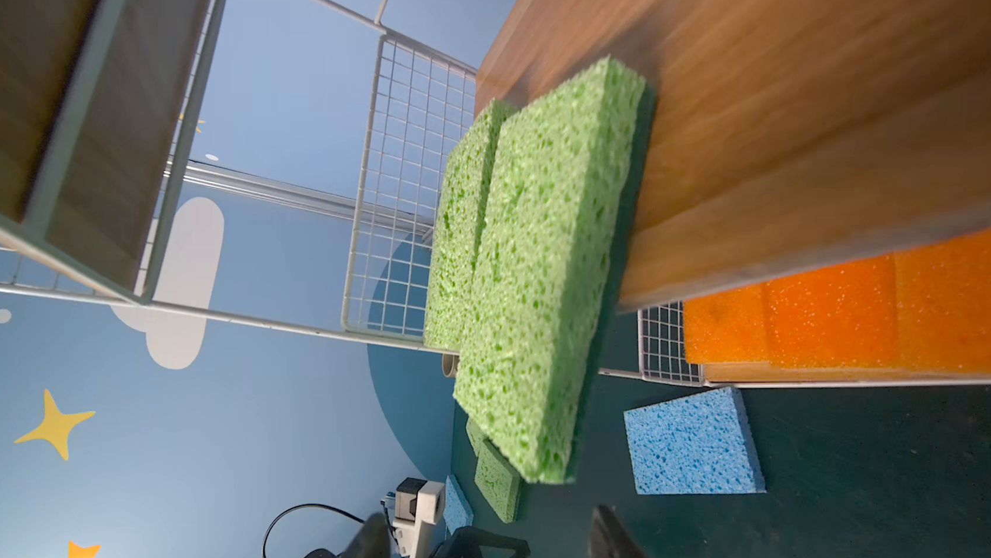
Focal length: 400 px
(1) Sanity check: how long is the blue sponge at (691, 447) really, in inches? Return JSON.
Solution: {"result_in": 4.6}
